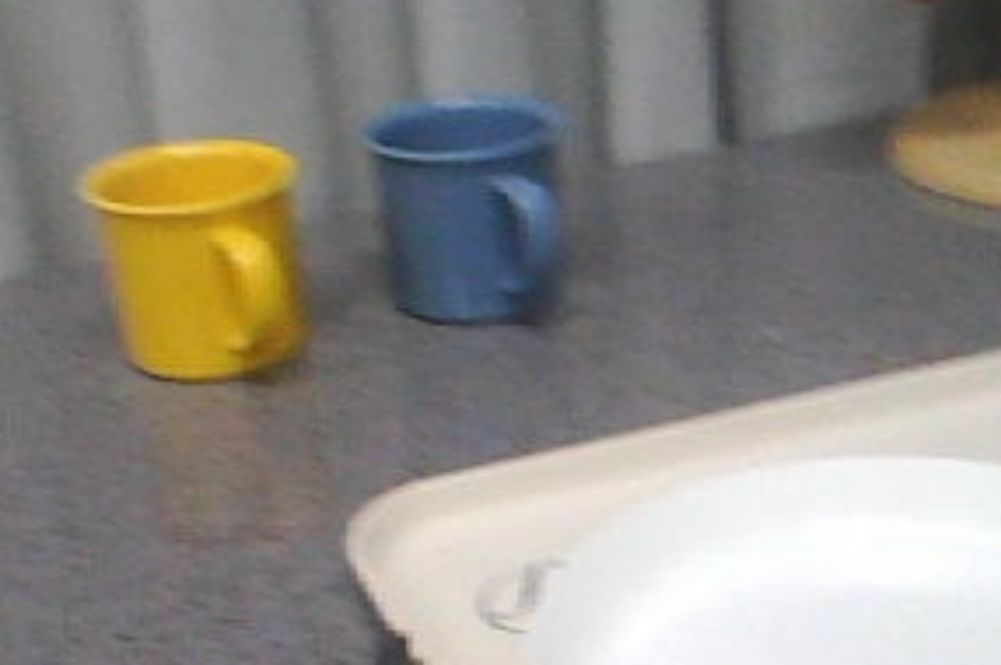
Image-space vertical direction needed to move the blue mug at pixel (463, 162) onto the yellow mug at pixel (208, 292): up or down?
Down
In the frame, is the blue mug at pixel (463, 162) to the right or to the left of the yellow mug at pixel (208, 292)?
Right
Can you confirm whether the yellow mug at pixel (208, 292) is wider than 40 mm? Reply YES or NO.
YES
